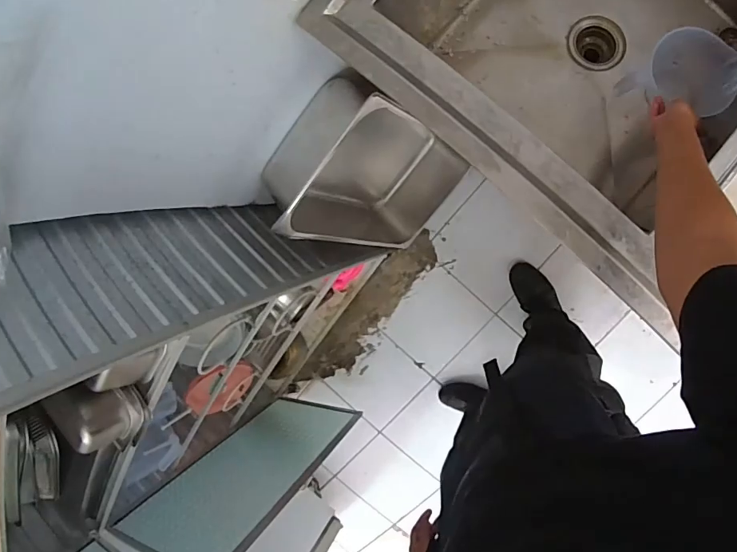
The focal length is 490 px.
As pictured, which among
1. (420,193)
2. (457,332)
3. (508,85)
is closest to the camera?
(508,85)

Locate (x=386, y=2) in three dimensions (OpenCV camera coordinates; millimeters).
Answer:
(11, -400, 641)

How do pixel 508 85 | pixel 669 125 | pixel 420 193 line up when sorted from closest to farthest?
pixel 669 125
pixel 508 85
pixel 420 193

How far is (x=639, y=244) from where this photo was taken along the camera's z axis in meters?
0.564

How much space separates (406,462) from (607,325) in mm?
824

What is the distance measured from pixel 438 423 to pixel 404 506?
38.6cm

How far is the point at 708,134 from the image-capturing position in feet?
1.970

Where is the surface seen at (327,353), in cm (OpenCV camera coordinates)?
(-14.6, 26.5, 167.4)

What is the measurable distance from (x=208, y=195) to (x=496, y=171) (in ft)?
1.802

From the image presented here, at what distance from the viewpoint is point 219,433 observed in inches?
52.91

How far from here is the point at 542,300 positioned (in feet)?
4.646

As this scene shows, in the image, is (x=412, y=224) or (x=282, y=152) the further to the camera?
(x=412, y=224)

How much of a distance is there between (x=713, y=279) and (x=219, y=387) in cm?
95.6

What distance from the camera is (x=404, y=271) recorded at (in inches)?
61.24

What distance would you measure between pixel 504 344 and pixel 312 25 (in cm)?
114.3

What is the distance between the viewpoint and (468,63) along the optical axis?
0.883 m

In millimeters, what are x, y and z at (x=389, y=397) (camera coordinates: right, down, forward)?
(62, 412, 1635)

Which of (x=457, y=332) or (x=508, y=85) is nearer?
(x=508, y=85)

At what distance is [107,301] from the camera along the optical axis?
0.573 metres

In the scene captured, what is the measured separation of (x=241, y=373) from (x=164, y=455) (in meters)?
0.328

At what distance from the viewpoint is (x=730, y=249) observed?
346 mm

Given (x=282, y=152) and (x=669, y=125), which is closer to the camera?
(x=669, y=125)

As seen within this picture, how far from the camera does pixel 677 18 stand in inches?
28.27
